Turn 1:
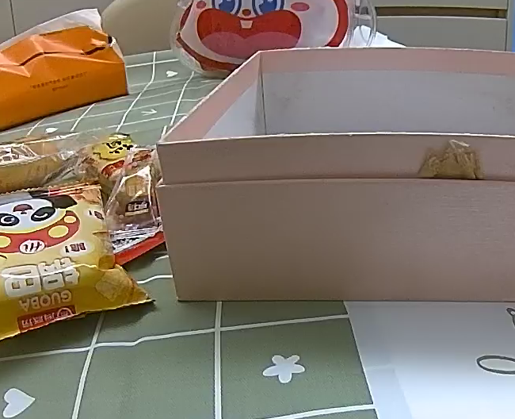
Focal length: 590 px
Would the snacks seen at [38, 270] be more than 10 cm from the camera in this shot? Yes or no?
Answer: Yes.
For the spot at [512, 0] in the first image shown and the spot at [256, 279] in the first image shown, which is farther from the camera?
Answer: spot at [512, 0] in the first image shown
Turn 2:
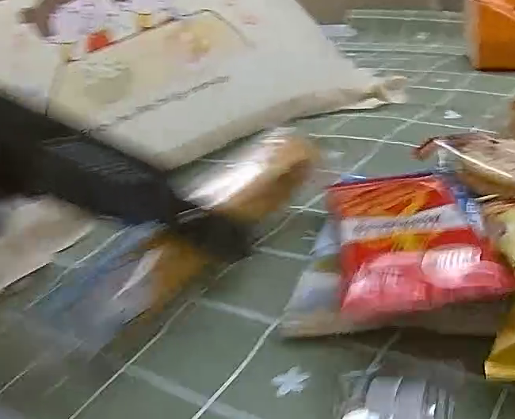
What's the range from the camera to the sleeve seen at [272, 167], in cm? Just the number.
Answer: 28.5
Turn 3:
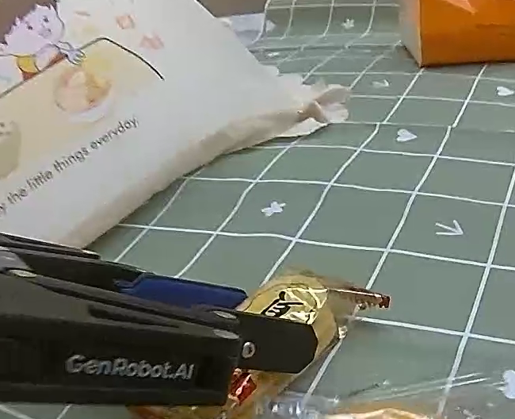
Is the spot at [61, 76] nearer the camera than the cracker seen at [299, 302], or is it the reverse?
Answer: cracker seen at [299, 302]
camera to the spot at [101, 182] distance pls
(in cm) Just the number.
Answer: 33.9
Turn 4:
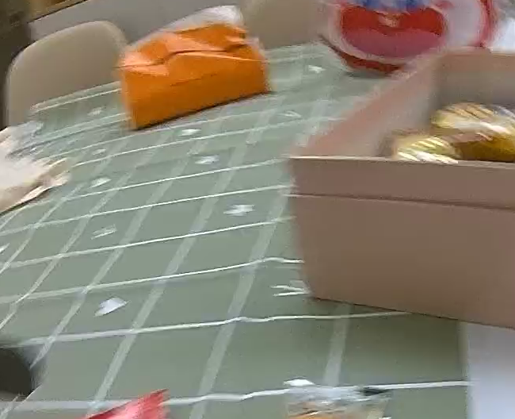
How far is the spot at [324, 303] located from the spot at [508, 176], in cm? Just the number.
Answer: 9.9
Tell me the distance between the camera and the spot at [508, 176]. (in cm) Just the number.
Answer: 18.5
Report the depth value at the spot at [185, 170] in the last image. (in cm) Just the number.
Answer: 45.7
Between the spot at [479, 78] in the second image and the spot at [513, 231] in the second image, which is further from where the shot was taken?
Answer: spot at [479, 78] in the second image
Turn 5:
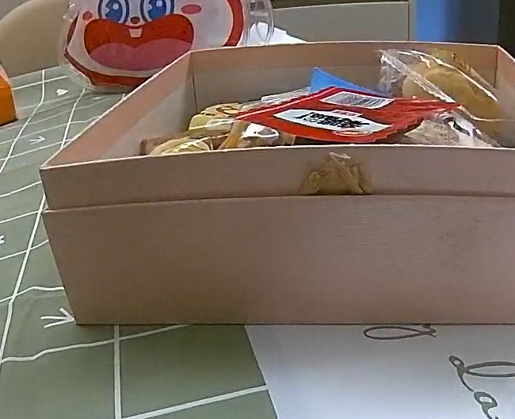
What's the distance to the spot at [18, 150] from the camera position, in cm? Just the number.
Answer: 46.4
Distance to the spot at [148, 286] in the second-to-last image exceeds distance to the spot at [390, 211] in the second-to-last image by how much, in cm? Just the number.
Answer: 8.9
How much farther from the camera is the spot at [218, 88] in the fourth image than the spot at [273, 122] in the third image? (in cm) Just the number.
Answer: 20.0
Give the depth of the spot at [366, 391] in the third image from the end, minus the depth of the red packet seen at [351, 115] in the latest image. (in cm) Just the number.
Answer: -4.5
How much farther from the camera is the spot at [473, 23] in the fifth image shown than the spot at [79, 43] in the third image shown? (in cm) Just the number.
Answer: 262.9
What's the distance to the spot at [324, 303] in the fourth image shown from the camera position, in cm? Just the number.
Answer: 24.9
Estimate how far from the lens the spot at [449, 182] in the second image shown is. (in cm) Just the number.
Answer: 27.7
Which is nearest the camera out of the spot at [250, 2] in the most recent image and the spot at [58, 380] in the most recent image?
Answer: spot at [58, 380] in the most recent image
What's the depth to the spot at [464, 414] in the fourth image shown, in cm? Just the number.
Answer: 17.3
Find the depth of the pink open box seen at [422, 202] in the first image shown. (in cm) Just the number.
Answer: 20.2
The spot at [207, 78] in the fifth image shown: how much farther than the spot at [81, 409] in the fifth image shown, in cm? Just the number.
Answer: 18.7
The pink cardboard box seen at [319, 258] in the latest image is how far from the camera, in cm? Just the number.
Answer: 19.6
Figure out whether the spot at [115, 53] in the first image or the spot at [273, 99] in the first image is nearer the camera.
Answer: spot at [273, 99] in the first image
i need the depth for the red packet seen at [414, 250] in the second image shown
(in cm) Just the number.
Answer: 21.9
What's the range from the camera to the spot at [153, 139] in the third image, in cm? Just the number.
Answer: 36.2
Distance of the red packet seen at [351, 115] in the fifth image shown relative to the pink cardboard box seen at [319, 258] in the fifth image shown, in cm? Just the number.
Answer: 8.1
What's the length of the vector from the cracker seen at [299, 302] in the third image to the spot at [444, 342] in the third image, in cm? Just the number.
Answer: 5.9
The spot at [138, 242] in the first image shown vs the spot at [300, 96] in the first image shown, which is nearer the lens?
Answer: spot at [138, 242] in the first image shown
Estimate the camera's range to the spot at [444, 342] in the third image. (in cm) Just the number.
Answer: 21.7
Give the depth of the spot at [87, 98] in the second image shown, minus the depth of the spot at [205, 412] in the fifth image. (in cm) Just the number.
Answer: 21.9
